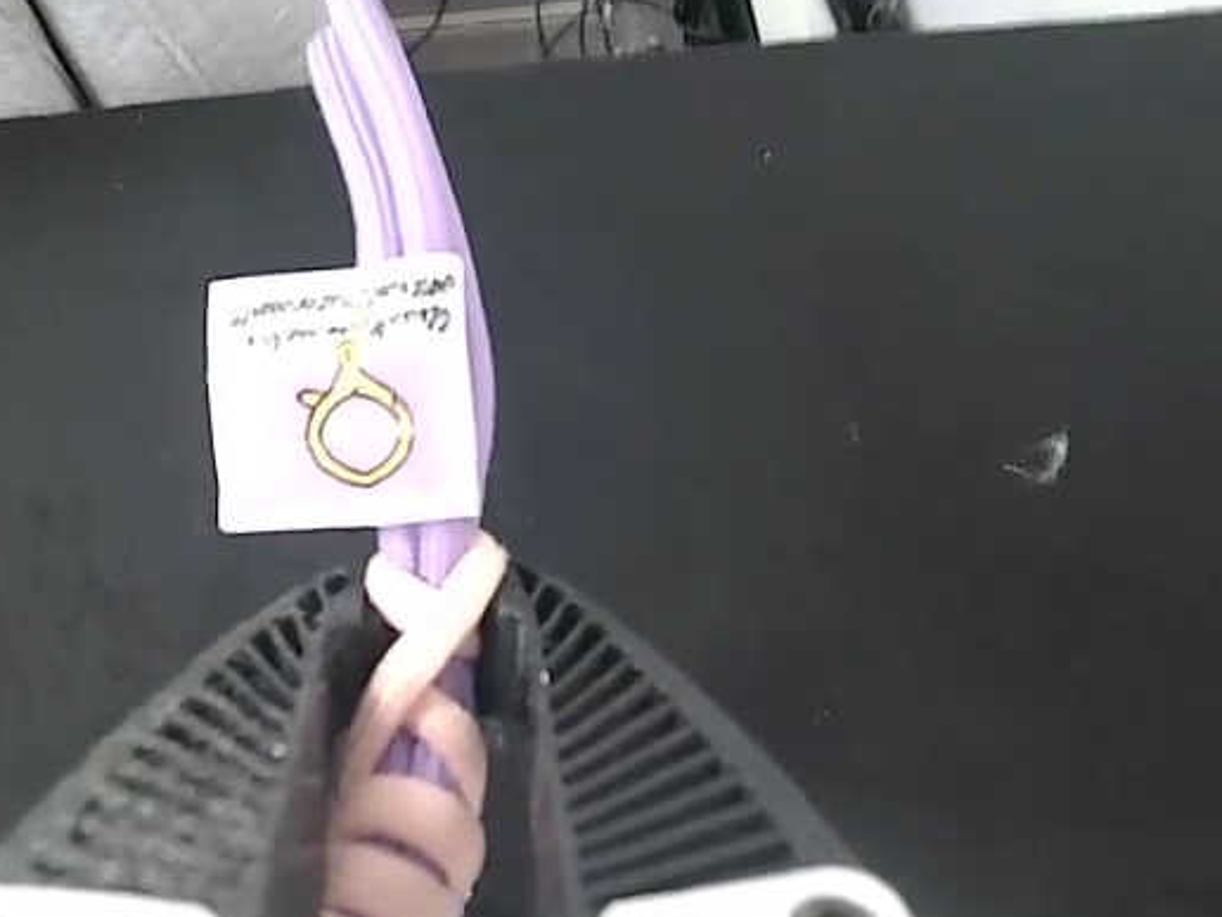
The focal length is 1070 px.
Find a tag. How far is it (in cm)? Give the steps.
Position in the image: (342, 408)
Edge pixels: (331, 271), (351, 526)
Size in the image = sqrt((351 - 331)^2 + (526 - 271)^2) = 256 px
True size ≈ 3.2 cm
Depth = focal length * true size / size in the image = 1070 * 3.2 / 256 = 13.4 cm
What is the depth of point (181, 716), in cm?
10.7
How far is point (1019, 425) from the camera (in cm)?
33.6
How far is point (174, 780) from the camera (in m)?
0.10
